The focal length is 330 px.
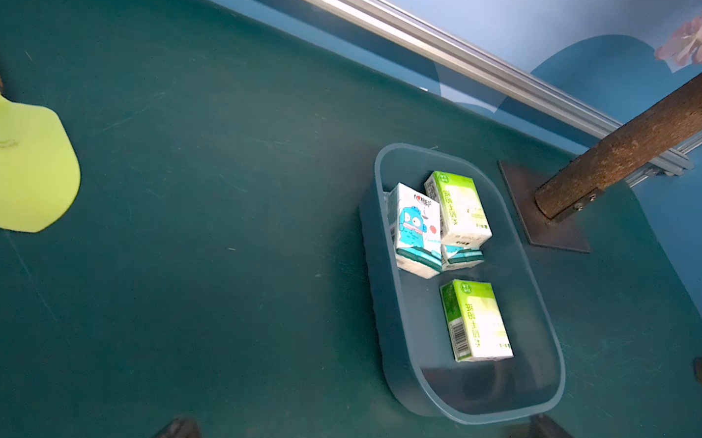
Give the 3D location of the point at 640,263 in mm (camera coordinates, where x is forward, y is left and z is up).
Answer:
(531, -488, -71)

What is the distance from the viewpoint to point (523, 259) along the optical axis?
32.0 cm

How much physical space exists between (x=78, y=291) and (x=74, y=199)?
6.5cm

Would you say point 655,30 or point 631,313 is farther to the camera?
point 655,30

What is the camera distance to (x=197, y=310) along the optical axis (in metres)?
0.239

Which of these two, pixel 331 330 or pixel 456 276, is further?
pixel 456 276

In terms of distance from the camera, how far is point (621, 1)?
19.41 inches

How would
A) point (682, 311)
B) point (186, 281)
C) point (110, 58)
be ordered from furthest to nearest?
point (682, 311)
point (110, 58)
point (186, 281)

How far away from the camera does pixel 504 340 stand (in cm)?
30.3

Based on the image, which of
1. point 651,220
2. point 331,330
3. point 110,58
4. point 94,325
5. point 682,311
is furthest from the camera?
point 651,220

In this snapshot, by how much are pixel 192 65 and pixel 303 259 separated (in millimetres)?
222

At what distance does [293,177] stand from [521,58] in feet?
1.542

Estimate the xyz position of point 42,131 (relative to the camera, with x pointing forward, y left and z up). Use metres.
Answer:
(0.252, 0.224, 0.060)

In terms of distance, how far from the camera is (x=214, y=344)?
0.233 metres

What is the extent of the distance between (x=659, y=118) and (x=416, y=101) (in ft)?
0.973

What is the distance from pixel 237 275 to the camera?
261mm

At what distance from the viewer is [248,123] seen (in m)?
0.337

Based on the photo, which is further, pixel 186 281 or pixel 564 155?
pixel 564 155

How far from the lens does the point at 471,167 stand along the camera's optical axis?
36.8 cm

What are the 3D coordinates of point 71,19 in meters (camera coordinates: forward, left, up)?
(0.315, 0.253, 0.169)

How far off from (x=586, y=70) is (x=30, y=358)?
0.796m

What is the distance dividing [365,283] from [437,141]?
243 millimetres

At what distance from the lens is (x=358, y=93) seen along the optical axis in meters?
0.434
